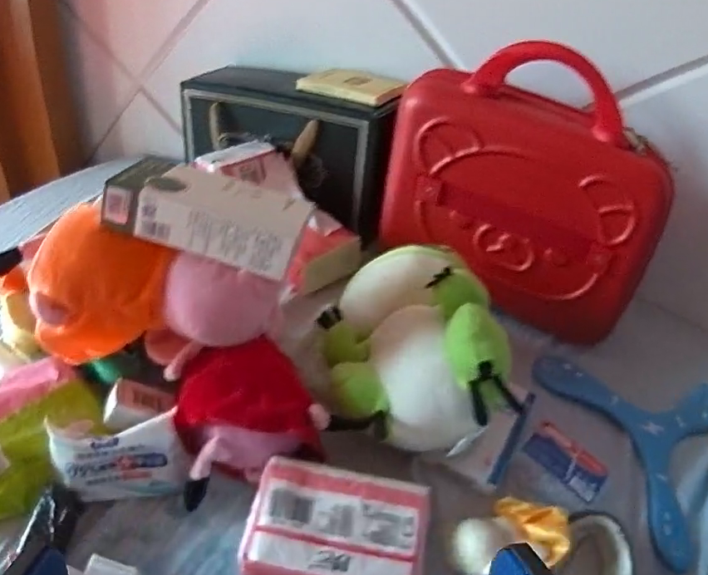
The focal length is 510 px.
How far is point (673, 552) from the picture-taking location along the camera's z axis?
1.137ft

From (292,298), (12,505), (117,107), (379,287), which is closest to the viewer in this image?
(12,505)

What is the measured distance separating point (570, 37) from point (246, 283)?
1.644ft

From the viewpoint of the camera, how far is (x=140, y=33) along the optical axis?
724mm

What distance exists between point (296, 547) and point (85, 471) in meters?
0.17

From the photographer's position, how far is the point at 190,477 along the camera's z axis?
0.34 metres

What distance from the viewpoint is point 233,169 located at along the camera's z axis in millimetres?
559

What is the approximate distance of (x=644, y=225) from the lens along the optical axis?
0.44m

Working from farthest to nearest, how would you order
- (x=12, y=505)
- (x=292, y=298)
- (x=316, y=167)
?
1. (x=316, y=167)
2. (x=292, y=298)
3. (x=12, y=505)

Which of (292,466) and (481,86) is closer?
(292,466)

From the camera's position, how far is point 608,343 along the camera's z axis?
1.868 feet

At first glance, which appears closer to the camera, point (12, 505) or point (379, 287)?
point (12, 505)

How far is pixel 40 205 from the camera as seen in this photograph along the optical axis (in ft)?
2.30

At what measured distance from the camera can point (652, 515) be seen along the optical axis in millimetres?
377

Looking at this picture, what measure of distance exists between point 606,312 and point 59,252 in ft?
1.67

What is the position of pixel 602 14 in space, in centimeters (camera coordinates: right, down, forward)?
(30.3, -34.2, 50.3)

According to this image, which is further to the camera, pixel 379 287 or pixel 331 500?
pixel 379 287

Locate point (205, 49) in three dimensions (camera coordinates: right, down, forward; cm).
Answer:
(-21.0, -37.9, 71.2)

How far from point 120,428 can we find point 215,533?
114 millimetres

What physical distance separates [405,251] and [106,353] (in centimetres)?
27.0

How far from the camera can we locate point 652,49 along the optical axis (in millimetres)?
499

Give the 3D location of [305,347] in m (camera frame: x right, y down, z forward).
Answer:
(-0.039, 0.049, 0.410)

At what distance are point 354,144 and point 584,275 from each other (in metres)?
0.28
